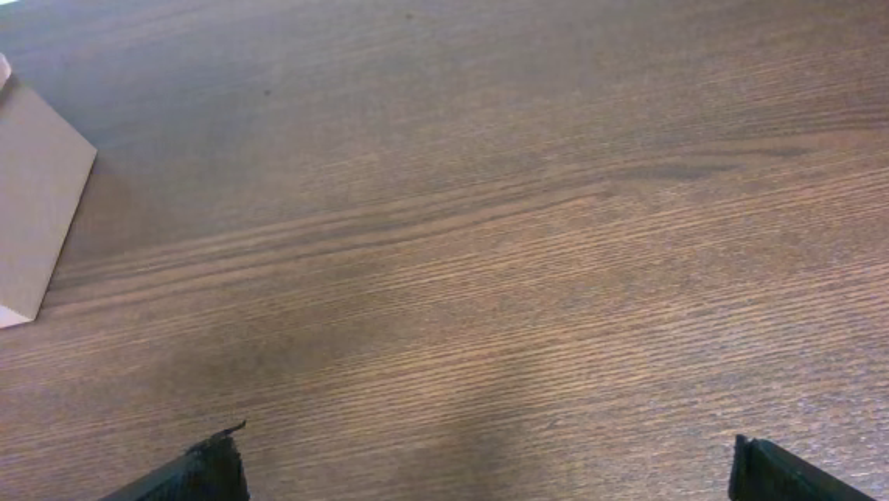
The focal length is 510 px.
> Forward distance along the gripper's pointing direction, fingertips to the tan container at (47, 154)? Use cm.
~22.1 cm
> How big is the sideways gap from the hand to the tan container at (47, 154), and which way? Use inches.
left 10.3 in
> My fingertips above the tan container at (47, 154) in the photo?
no
